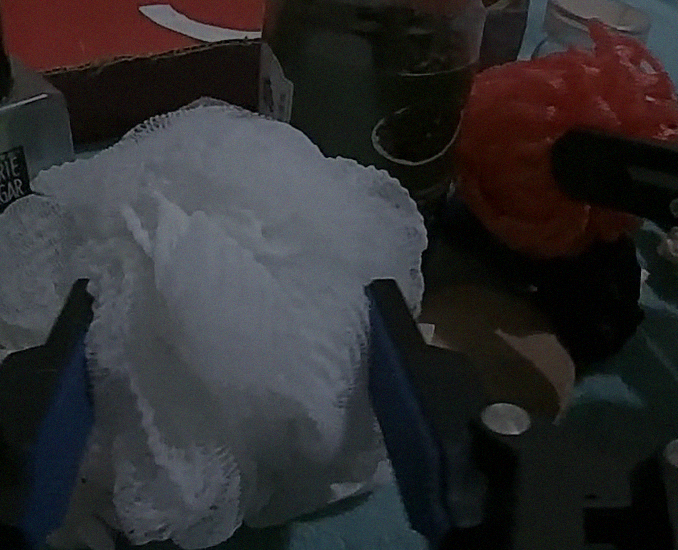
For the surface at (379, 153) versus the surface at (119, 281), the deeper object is the surface at (379, 153).
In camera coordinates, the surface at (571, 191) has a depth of 153 millimetres.
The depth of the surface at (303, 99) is 145 millimetres.
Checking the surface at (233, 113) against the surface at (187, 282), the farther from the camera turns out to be the surface at (233, 113).
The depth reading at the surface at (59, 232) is 112 millimetres.
